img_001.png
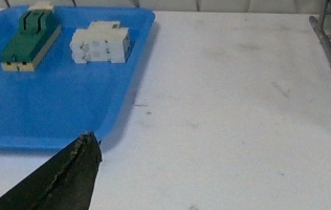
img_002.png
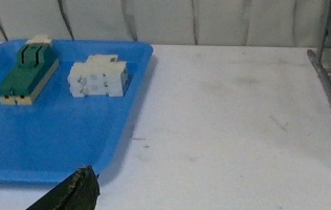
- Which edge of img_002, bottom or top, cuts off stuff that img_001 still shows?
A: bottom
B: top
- A
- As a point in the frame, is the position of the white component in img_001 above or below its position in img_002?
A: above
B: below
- A
